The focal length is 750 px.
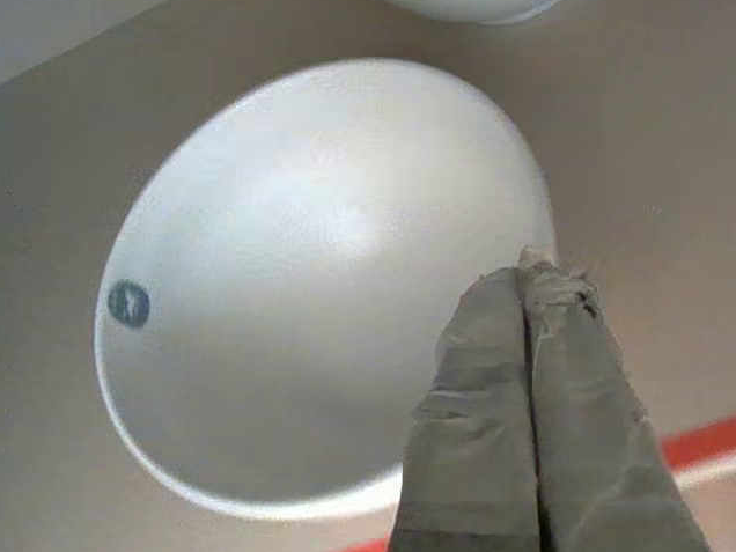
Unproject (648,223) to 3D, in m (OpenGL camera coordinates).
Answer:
(0.087, 0.016, -0.223)

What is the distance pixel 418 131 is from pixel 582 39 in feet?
0.298

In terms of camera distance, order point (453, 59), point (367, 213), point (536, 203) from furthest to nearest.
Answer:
1. point (453, 59)
2. point (367, 213)
3. point (536, 203)

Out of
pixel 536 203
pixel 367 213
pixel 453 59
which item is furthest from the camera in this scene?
pixel 453 59

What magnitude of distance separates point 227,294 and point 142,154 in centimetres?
13.2

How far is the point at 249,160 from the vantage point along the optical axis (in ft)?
0.741

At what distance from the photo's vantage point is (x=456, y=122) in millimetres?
205

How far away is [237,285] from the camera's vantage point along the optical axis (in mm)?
223

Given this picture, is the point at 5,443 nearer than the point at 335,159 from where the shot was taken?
No

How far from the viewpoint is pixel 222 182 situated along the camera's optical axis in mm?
226

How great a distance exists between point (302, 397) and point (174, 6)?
0.233 metres

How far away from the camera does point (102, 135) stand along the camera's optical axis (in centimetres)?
34.4

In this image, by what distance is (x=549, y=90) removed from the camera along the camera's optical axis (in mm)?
261

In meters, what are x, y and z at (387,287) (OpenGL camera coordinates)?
(0.006, -0.004, -0.223)

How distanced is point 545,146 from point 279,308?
106 mm

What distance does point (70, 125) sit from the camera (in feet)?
1.165

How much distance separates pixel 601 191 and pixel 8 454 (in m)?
0.236

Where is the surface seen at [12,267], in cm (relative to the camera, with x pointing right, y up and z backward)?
(-14.7, 0.2, -33.3)

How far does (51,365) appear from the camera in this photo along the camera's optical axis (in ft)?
0.995

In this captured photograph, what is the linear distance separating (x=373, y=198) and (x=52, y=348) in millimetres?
157

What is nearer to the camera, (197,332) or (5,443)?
(197,332)

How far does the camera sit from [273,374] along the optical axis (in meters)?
0.211

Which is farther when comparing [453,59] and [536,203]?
[453,59]
